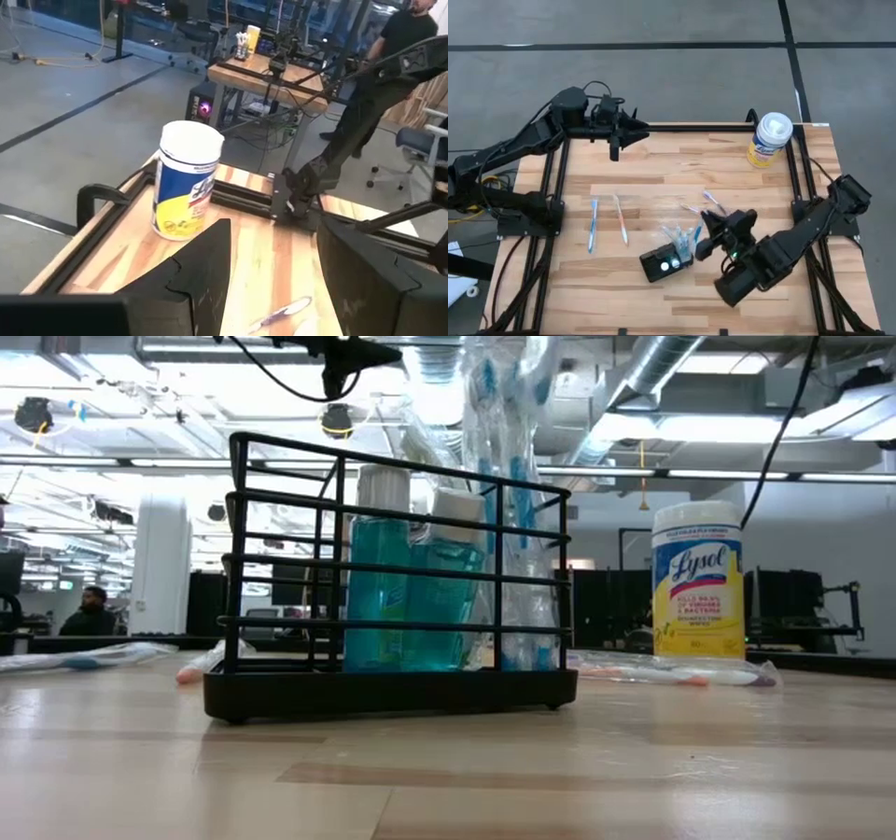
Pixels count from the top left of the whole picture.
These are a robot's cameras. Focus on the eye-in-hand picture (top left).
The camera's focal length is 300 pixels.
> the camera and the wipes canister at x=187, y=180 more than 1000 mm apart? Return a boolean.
false
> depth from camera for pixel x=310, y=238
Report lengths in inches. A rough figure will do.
27
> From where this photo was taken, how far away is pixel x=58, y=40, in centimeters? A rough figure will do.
446
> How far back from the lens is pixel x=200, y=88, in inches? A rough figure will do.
104
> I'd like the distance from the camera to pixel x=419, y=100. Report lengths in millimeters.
4307
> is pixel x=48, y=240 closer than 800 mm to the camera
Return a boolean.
false
